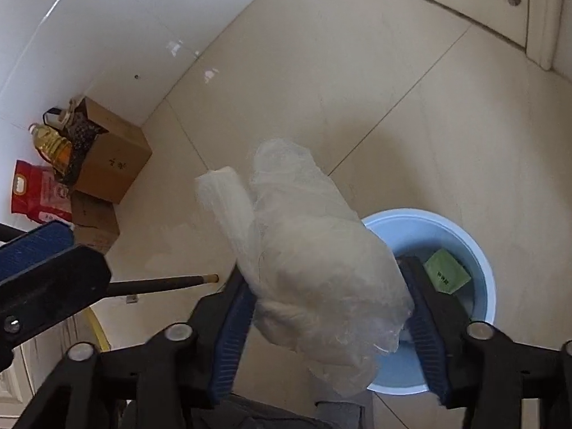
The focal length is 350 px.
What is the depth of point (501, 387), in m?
0.053
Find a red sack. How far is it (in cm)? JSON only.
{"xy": [39, 197], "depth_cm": 94.0}
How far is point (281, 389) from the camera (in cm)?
71.6
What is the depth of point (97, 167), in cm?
101.8
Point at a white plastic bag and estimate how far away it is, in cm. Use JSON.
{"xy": [325, 281], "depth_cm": 8.9}
